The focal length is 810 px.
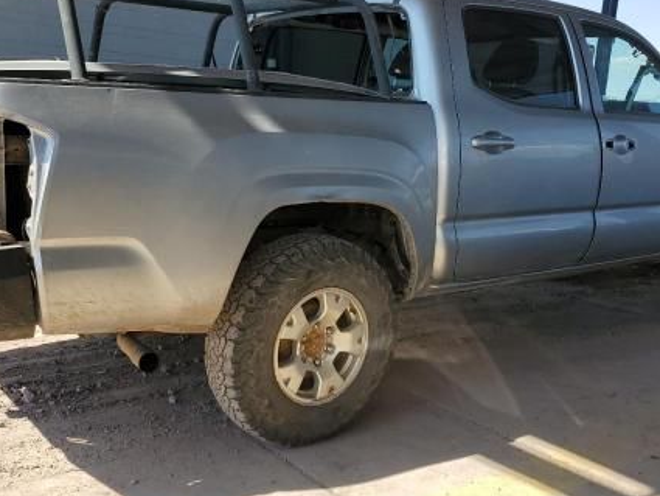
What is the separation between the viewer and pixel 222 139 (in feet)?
9.23

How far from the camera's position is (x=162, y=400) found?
372 cm

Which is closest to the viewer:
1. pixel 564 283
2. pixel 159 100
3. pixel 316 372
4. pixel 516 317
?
pixel 159 100

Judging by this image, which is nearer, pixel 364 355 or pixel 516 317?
pixel 364 355

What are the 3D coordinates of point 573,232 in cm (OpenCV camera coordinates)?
(127, -8, 424)

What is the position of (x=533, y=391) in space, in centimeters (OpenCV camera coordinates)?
(105, 73, 416)

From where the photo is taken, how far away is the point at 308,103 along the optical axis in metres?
3.11

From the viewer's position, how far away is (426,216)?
11.5ft

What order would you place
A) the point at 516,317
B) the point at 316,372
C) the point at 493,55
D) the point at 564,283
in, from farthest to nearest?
the point at 564,283 > the point at 516,317 > the point at 493,55 > the point at 316,372

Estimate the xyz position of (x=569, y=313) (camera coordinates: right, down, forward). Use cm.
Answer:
(170, 47, 578)

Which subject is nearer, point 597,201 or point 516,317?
point 597,201

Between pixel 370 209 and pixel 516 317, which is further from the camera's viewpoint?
pixel 516 317

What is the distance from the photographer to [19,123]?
265 centimetres

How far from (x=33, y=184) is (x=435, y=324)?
3.22 meters

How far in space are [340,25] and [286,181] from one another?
5.07 feet

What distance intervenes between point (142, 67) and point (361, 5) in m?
0.97

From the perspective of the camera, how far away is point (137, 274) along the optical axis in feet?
8.98

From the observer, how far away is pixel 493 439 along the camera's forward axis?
3552mm

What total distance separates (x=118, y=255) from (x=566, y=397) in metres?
2.48

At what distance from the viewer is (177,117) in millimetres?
2714

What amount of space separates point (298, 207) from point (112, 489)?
1310mm

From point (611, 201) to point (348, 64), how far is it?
1.63 metres

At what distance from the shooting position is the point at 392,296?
347 centimetres
